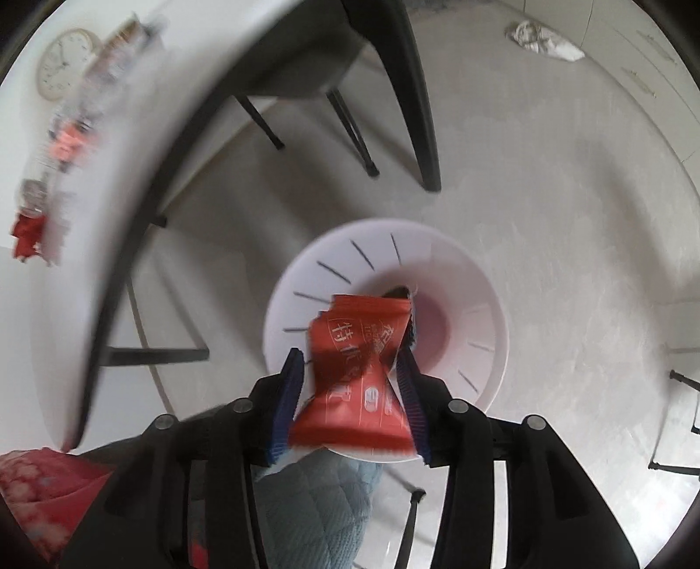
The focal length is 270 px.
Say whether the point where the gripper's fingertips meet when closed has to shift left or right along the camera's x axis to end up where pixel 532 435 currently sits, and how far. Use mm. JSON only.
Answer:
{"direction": "right", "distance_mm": 51}

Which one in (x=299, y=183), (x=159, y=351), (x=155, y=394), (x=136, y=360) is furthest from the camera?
(x=155, y=394)

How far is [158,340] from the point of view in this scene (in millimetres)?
1070

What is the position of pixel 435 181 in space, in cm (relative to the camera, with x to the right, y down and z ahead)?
(23.6, -29.6, 67.3)

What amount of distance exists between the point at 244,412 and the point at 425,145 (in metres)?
0.590

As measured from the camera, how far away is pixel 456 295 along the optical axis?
0.336 meters

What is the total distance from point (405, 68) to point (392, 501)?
1127 millimetres

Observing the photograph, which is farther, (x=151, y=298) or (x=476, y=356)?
(x=151, y=298)

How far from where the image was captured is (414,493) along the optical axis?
2.220 ft

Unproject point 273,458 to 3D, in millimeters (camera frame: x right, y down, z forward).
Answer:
(-22, 48, 63)

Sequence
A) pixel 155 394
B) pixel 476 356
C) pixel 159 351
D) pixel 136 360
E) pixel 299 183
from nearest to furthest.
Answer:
1. pixel 476 356
2. pixel 136 360
3. pixel 159 351
4. pixel 299 183
5. pixel 155 394

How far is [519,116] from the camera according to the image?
2.207 ft

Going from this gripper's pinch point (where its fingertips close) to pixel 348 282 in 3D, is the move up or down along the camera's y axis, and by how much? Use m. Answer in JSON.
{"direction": "up", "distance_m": 0.047}

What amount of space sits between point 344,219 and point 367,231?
0.571 metres

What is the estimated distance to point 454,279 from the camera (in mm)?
307

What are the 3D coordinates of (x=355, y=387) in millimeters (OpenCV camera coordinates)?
(2, 35, 92)

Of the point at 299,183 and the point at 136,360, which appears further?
the point at 299,183

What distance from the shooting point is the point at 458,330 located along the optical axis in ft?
1.181

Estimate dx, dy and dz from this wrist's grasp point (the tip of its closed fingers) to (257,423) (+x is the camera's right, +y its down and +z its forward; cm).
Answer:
(-2.8, 0.3, -6.0)

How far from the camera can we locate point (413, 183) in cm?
76.6

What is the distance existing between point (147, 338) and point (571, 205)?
6.232 ft

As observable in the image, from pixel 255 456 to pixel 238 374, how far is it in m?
0.955

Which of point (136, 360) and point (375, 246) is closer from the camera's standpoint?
point (375, 246)

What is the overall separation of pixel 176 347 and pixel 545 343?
141.5 centimetres

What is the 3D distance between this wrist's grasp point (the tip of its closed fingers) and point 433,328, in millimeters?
285

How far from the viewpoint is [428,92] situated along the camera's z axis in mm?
776

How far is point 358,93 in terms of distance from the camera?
0.855 meters
